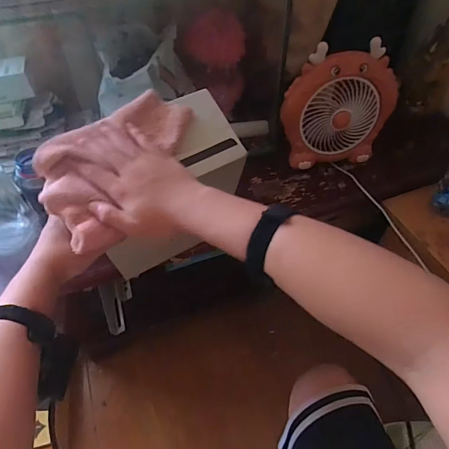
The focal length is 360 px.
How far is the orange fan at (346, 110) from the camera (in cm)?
78.3
